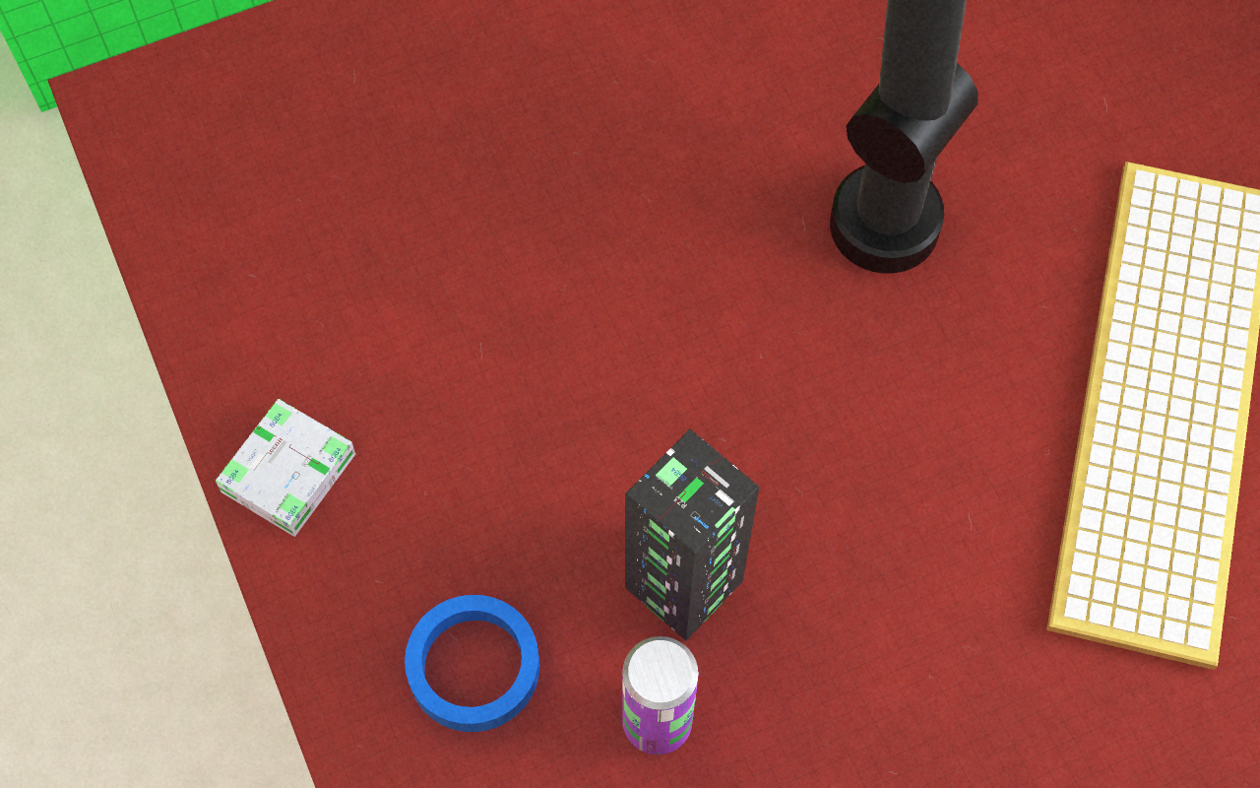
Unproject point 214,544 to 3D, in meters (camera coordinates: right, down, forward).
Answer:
(-0.515, 0.186, 2.322)

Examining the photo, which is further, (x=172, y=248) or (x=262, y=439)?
(x=172, y=248)

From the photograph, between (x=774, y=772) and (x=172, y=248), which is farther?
(x=172, y=248)

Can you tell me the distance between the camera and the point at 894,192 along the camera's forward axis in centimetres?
151.1

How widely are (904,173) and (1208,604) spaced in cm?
40.9

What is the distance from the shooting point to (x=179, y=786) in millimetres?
2195

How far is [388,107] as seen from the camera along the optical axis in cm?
166.5

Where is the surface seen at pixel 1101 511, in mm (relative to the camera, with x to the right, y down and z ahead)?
(374, 93, 1490)

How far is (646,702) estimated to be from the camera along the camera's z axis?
4.270 feet

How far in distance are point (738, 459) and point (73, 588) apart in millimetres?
1107

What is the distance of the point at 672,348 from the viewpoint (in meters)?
1.56

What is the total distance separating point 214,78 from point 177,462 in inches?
31.82

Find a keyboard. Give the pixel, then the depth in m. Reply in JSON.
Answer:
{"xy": [1164, 421], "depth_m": 1.520}

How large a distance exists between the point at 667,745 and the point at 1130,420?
1.524 ft

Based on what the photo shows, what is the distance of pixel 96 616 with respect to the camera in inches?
89.86

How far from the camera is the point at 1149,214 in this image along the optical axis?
5.266 ft

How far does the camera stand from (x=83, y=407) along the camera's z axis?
94.50 inches

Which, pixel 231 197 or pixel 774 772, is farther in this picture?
pixel 231 197
